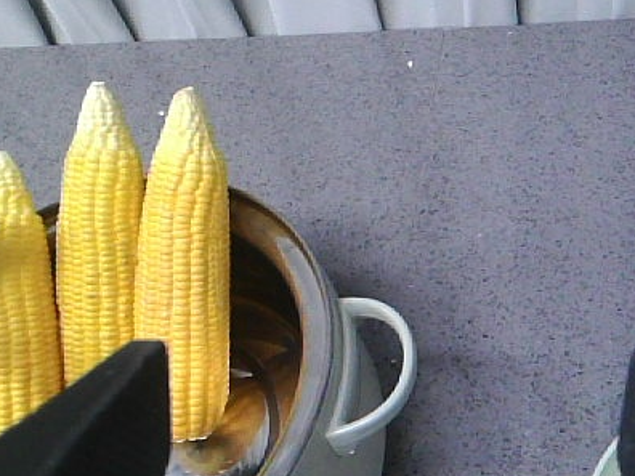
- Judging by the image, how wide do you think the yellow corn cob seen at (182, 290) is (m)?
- 0.044 m.
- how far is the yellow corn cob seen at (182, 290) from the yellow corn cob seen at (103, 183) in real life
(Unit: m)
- 0.068 m.
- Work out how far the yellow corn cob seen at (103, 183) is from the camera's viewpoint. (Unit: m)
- 0.403 m.
